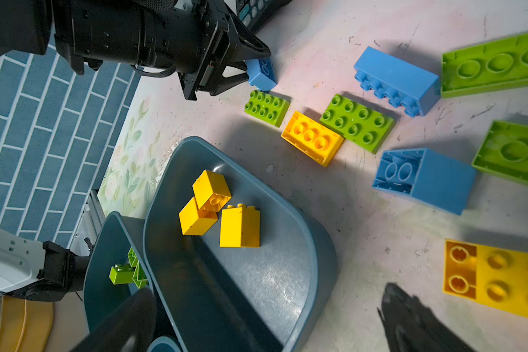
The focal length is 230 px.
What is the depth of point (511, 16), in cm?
17.0
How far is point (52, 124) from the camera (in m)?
0.61
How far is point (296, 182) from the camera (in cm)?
25.5
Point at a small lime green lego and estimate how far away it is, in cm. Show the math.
Position in the image: (268, 107)
Opposite edges: (261, 119), (271, 95)
Apparent span = √((271 − 261)² + (119 − 95)²) = 26 px
Actual span ≈ 3.1 cm
Distance = focal length × actual span / apparent span = 230 × 3.1 / 26 = 27.4 cm
